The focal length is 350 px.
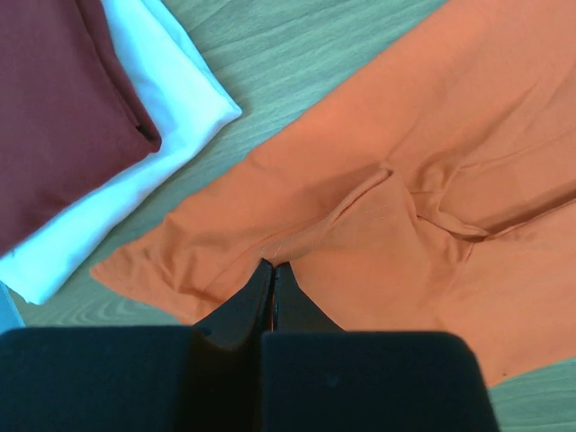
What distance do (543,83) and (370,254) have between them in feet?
0.430

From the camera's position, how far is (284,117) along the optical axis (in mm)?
236

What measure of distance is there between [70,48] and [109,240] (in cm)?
15.7

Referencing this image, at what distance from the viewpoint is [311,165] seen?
237mm

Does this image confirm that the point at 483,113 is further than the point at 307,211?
No

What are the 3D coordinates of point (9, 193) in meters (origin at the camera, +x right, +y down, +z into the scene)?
(-0.174, -0.016, 0.216)

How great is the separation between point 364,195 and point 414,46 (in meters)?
0.095

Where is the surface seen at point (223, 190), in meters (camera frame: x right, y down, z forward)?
(-0.048, -0.022, 0.254)

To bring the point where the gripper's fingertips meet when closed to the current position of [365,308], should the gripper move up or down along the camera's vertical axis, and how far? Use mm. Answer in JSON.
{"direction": "down", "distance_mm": 37}

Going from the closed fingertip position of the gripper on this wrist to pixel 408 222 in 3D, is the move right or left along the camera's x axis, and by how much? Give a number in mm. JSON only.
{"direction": "right", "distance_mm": 75}

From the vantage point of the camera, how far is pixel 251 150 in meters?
0.242

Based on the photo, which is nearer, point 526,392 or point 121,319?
point 526,392

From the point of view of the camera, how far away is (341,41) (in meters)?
0.216

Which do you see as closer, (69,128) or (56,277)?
(69,128)

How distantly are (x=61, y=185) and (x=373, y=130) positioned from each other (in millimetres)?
194

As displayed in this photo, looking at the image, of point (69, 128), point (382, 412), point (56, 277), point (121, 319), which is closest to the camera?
point (382, 412)

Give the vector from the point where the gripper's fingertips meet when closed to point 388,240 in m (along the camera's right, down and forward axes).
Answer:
(0.064, -0.007, 0.059)

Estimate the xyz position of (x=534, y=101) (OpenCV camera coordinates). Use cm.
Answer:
(13.3, -6.5, 19.1)

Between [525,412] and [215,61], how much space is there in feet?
1.073

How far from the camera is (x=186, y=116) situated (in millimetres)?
222

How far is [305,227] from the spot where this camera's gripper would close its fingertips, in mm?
97

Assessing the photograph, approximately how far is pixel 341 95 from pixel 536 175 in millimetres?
123

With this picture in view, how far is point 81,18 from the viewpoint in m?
0.189

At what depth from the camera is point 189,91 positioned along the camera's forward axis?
21.5 centimetres

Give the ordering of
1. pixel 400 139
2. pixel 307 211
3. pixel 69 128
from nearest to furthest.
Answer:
pixel 69 128
pixel 400 139
pixel 307 211

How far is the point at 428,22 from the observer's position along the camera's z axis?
0.202 meters

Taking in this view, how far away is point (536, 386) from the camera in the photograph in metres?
0.242
